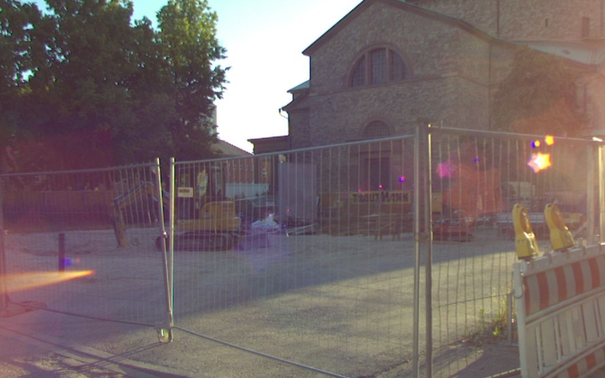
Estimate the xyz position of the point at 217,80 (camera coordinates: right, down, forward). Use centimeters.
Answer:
(-863, -1062, 6140)

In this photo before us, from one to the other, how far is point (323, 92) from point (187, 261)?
46.1 meters

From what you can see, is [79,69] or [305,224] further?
[79,69]

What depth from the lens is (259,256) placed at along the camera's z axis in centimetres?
1648

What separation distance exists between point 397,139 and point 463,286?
4483 cm

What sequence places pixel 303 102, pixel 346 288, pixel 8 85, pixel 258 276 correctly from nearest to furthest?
pixel 346 288
pixel 258 276
pixel 8 85
pixel 303 102

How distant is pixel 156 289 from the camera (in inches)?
386

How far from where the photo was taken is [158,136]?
122 feet

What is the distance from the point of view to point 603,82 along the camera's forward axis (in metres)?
52.1

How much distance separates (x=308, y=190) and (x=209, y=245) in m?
15.8

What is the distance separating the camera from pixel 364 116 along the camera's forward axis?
56.2 meters

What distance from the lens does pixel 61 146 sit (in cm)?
4224

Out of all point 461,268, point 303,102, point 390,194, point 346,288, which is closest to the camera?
point 346,288

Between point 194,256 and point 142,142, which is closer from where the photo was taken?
point 194,256

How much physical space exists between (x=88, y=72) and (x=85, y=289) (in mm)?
31306

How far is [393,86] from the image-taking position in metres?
54.1

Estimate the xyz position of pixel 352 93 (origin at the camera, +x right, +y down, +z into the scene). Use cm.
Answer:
(472, -871, 5689)

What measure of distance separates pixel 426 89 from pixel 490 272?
1657 inches

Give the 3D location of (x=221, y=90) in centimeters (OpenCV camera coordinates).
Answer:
(-834, -984, 6245)

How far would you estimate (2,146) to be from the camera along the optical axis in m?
35.0

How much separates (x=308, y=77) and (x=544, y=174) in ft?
92.9

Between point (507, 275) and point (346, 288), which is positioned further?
point (507, 275)

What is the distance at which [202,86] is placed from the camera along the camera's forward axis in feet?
204
